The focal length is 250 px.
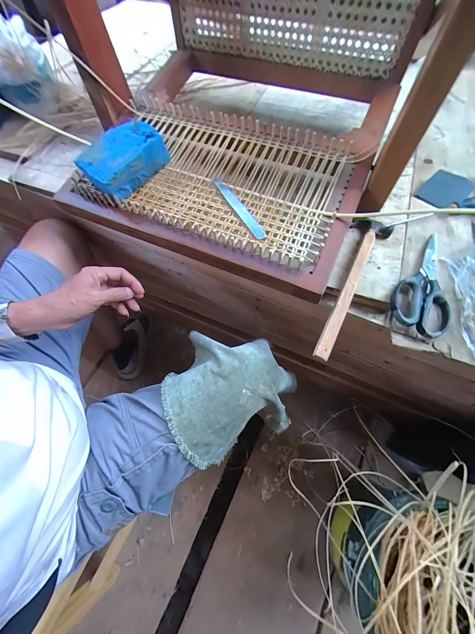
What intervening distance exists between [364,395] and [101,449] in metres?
0.672

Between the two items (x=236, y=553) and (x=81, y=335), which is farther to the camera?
(x=236, y=553)

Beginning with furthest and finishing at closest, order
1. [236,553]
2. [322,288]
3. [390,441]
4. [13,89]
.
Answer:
1. [390,441]
2. [236,553]
3. [13,89]
4. [322,288]

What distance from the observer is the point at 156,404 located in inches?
14.76

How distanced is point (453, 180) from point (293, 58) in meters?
0.426

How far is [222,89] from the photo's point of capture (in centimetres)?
69.0

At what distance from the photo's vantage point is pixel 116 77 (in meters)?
0.438

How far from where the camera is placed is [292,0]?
47.2 cm

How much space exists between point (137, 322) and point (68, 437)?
617 millimetres

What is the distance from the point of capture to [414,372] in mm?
475

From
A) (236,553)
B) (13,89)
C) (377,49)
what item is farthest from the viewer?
(236,553)

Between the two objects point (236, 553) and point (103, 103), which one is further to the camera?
point (236, 553)

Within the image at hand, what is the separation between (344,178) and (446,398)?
19.33 inches

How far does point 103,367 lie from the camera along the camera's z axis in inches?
34.32

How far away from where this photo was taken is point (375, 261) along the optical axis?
0.407m

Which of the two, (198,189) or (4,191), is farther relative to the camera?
(4,191)

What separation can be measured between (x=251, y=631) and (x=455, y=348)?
0.792 metres

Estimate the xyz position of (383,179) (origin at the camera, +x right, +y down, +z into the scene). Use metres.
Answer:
(0.228, -0.215, 0.385)

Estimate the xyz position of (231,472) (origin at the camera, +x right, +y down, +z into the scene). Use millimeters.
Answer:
(-20, 524, 831)

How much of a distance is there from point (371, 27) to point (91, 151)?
556 millimetres

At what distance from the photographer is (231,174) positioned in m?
0.446

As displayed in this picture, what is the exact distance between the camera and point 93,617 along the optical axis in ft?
2.024

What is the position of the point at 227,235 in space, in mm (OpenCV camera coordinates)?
(-15, -127, 387)
